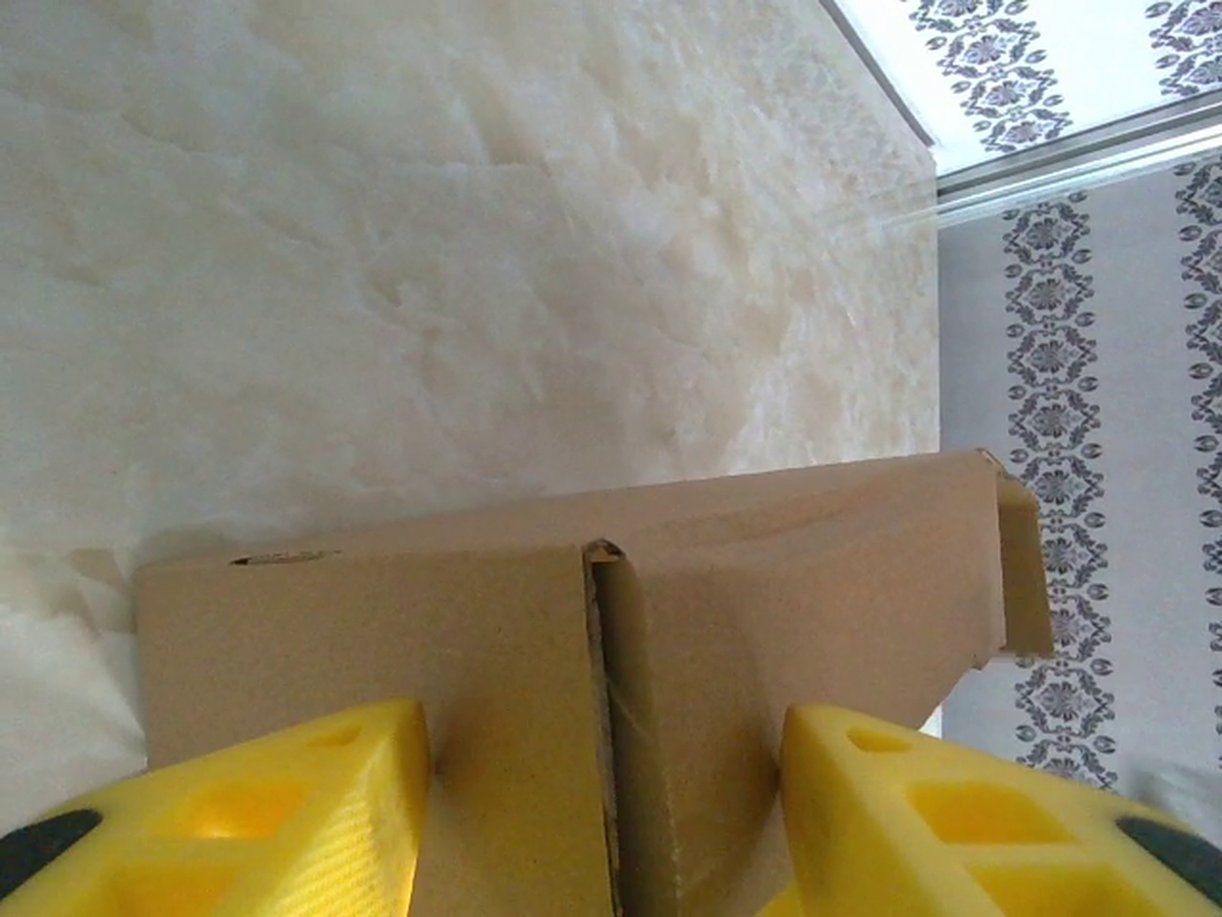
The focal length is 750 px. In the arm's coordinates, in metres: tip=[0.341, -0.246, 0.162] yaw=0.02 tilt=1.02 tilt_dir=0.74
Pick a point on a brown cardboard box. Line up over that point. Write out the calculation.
Brown cardboard box: pixel (842, 583)
Where the gripper would land: (604, 739)
Gap right in the picture: about 0.042 m
Gap up in the picture: about 0.019 m
Picture right, in the arm's axes = (cos(yaw), sin(yaw)) = (cos(0.02), sin(0.02)) = (1.000, 0.020)
Picture up, in the arm's axes = (-sin(yaw), cos(yaw)) = (-0.020, 1.000)
Move = gap right * picture right + gap up * picture up = 0.042 * (1.000, 0.020) + 0.019 * (-0.020, 1.000) = (0.042, 0.020) m
New position = tip + move = (0.341, -0.246) + (0.042, 0.020) = (0.383, -0.226) m
Distance to move = sqrt(0.042^2 + 0.020^2) = 0.047 m
Lined up already (within 0.02 m)? 0.047 >= 0.02, so no
